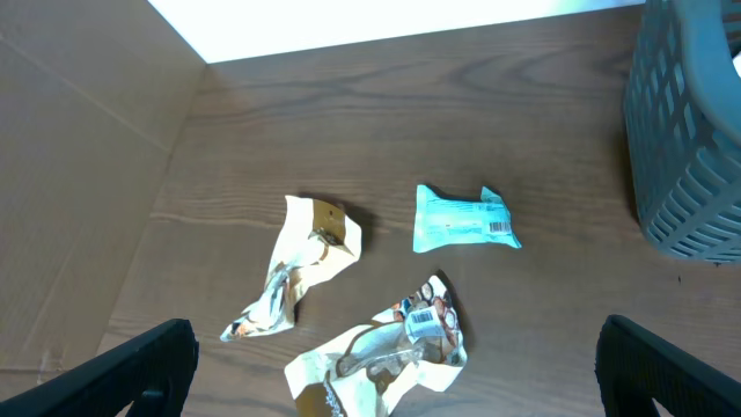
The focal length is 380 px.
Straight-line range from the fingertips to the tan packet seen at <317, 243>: three hundred eighty-seven millimetres.
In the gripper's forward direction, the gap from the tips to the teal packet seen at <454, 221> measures three hundred twenty millimetres.
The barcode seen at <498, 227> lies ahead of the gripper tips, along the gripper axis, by three hundred four millimetres.
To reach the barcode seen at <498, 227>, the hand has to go right.
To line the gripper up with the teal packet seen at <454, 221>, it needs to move ninety-five millimetres right.
